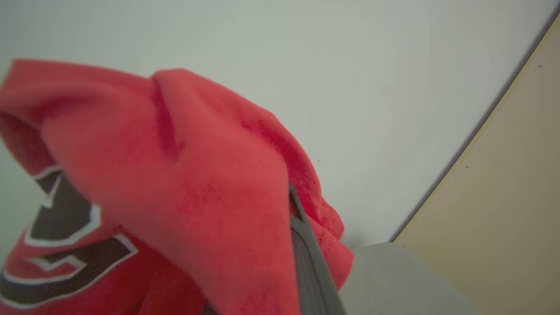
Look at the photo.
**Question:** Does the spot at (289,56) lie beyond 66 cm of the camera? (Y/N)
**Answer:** N

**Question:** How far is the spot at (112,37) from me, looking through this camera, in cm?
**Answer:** 20.6 cm

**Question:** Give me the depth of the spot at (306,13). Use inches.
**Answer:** 10.7 in

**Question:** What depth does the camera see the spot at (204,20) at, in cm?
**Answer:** 23.2 cm

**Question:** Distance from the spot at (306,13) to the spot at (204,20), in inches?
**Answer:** 5.2 in

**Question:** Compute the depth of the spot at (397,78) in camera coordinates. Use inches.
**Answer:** 16.4 in

